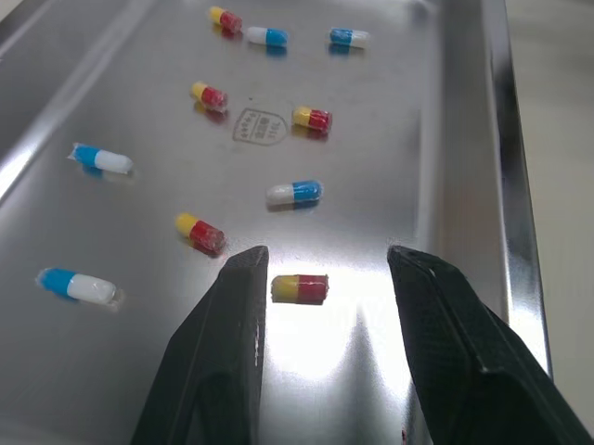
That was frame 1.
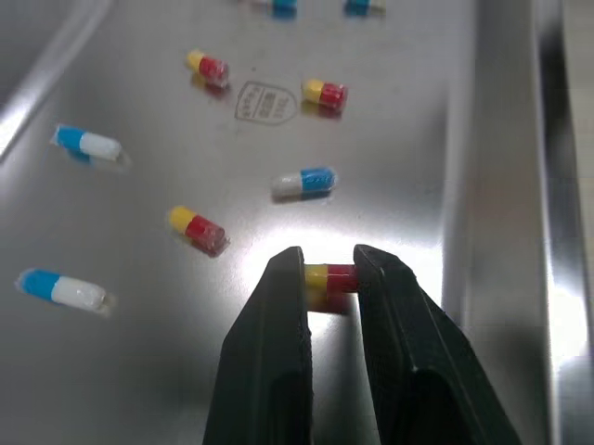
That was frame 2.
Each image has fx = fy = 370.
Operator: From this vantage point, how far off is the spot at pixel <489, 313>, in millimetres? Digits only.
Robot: 100
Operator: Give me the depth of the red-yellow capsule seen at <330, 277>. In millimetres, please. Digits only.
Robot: 101
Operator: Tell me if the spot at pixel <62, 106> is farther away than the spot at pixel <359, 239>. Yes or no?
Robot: yes
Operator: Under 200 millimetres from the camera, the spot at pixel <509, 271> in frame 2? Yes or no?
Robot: yes
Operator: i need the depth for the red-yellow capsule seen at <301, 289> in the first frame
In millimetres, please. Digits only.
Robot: 122
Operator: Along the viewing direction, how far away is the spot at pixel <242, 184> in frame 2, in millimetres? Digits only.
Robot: 127
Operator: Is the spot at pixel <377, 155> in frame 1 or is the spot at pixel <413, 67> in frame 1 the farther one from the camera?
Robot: spot at pixel <413, 67> in frame 1
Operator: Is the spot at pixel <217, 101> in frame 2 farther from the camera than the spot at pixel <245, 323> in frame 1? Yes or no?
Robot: yes
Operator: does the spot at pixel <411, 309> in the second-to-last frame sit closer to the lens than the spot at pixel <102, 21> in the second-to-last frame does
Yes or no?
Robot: yes
